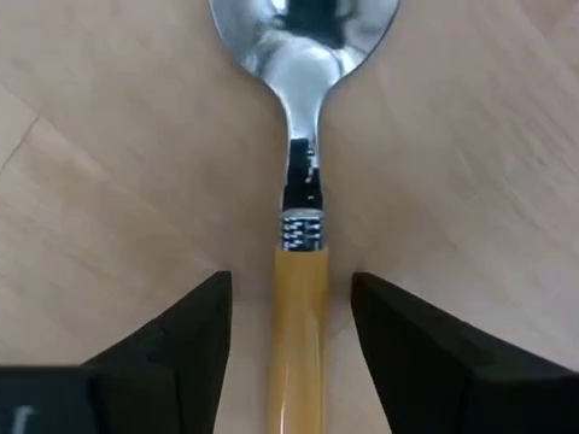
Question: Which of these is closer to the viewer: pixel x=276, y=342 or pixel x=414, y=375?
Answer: The nearer one is pixel x=414, y=375.

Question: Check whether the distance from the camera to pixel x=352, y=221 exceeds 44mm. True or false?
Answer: True.

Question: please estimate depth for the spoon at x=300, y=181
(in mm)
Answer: Estimated at 92mm.

